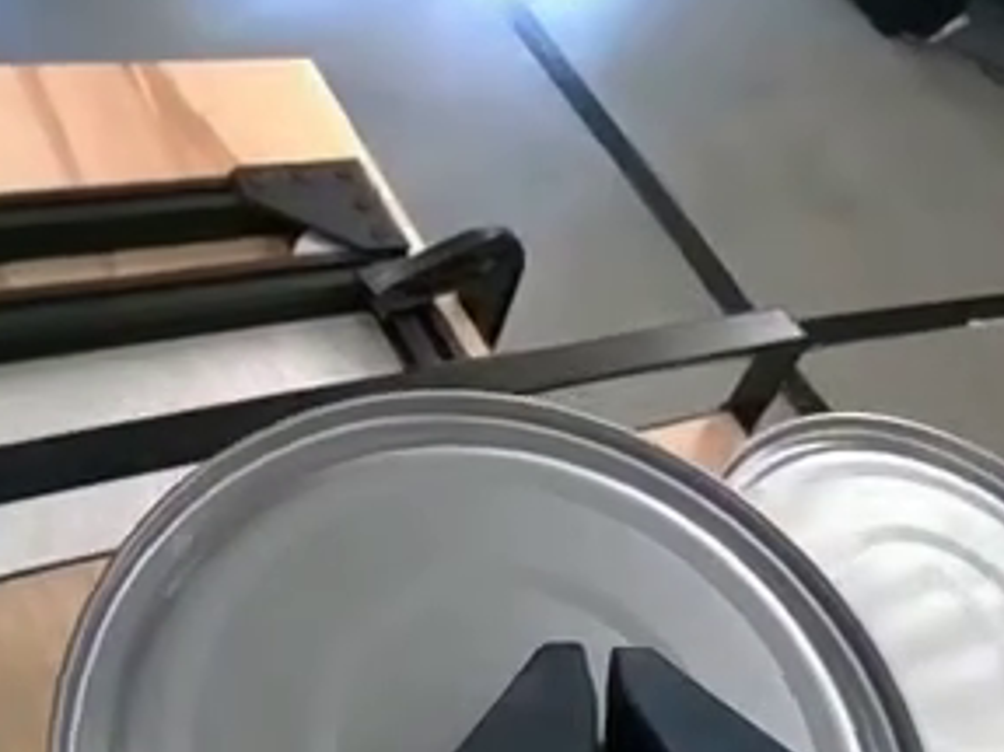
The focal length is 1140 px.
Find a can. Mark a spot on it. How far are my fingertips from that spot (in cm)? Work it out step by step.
Where the fingertips would meet: pixel (621, 718), depth: about 10.9 cm
Can: pixel (432, 533), depth: about 12.6 cm
Forward = object depth - fingertip depth = 12.6 - 10.9 = 1.7 cm
Right of the fingertips: about -1.9 cm
Down from the fingertips: about -1.8 cm
Straight-line distance = sqrt(forward^2 + right^2 + down^2) = sqrt(1.7^2 + (-1.9)^2 + (-1.8)^2) = 3.1 cm
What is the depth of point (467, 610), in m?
0.124
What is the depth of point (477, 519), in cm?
12.8
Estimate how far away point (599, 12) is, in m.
2.596
